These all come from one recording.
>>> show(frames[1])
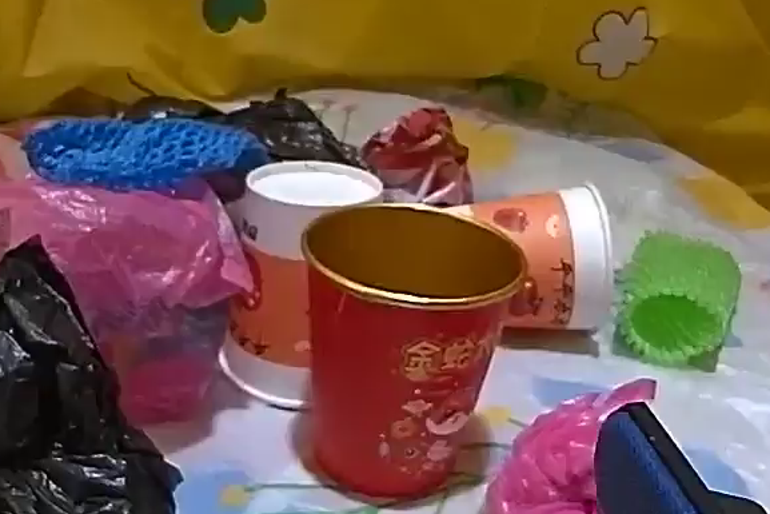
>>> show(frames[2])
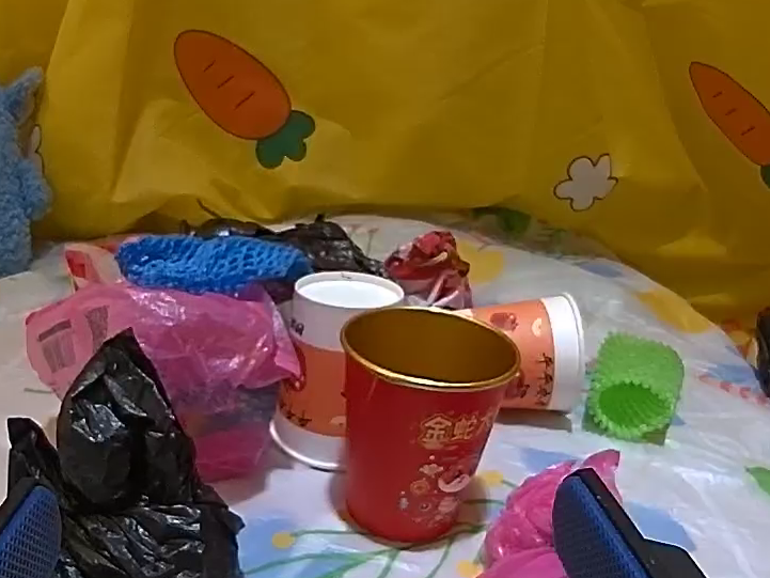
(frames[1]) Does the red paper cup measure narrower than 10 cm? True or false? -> true
